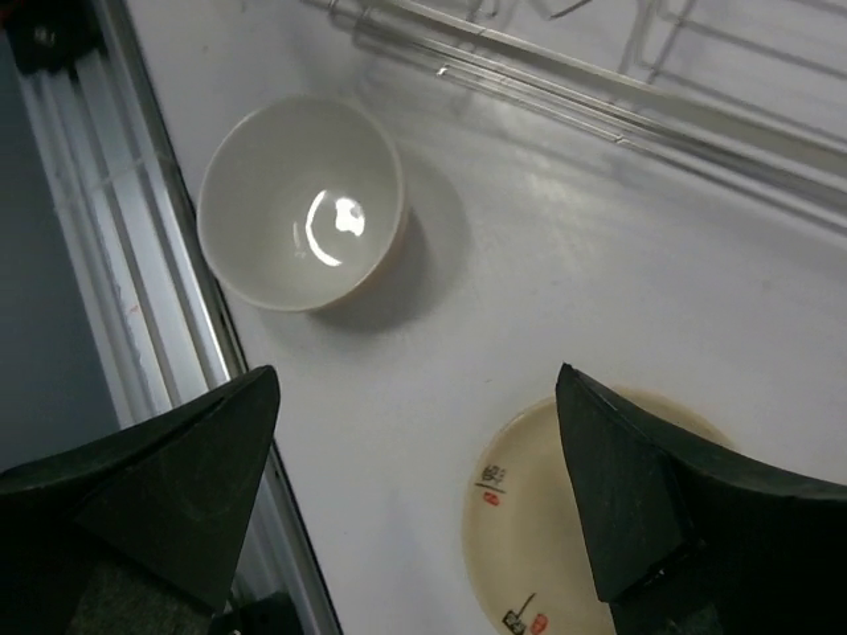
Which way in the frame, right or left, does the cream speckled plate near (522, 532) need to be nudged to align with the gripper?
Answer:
left
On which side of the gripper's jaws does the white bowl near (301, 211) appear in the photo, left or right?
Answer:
left
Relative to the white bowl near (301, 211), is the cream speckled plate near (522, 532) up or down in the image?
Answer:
down
